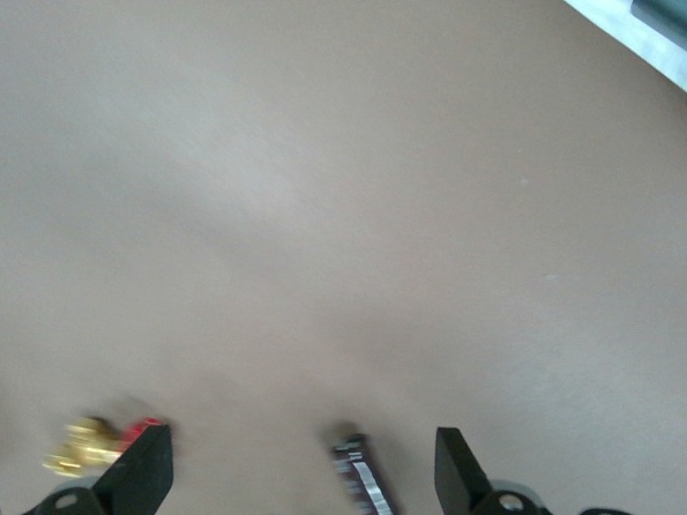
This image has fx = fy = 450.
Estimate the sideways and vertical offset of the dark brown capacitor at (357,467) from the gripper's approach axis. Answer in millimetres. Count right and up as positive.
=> (28, -81)
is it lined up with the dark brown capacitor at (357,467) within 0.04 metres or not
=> No
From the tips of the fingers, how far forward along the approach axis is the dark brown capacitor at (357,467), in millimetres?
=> 143
